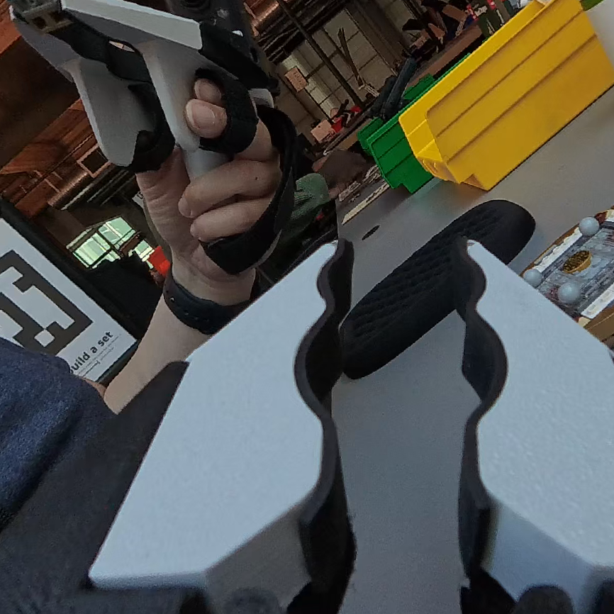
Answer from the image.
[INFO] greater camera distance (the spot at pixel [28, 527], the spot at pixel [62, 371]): The spot at pixel [62, 371].
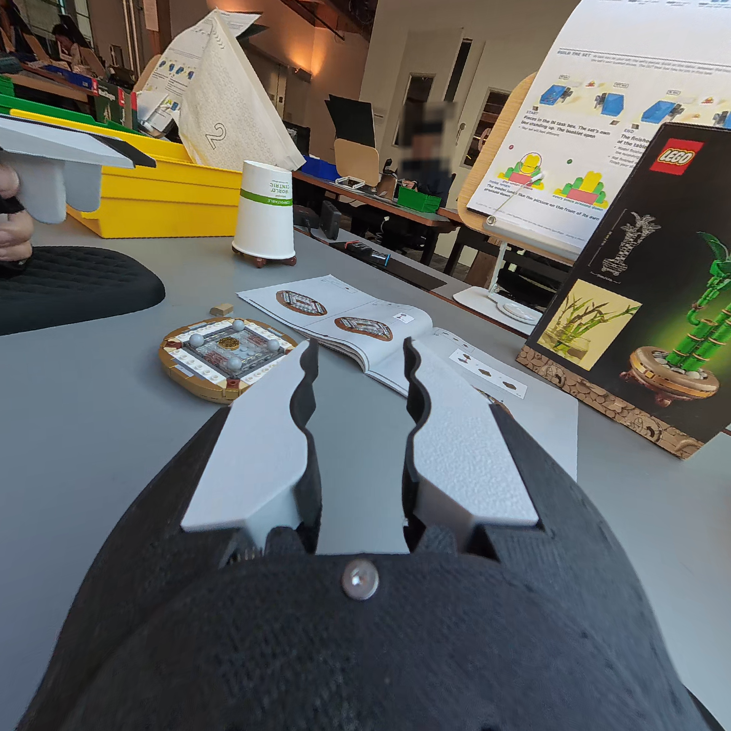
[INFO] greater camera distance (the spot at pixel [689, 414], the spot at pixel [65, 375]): The spot at pixel [689, 414].
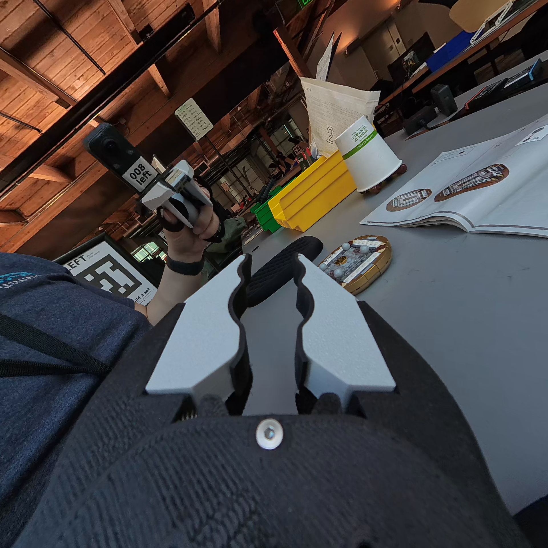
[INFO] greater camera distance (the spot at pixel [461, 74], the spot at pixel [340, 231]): The spot at pixel [461, 74].
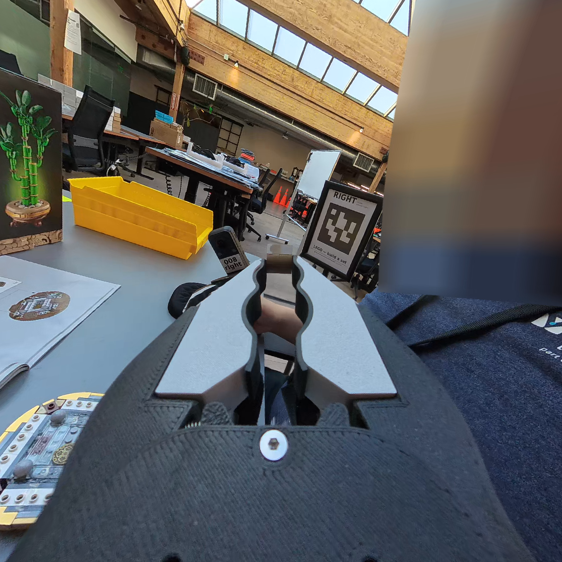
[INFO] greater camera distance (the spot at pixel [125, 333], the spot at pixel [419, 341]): The spot at pixel [125, 333].
